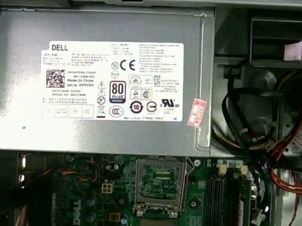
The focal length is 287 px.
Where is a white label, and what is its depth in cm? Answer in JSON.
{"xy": [94, 76], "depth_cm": 15.5}
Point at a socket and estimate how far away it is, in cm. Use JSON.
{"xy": [158, 183], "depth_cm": 29.9}
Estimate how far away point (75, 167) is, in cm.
29.9
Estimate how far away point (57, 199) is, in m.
0.30
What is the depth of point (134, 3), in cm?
14.8
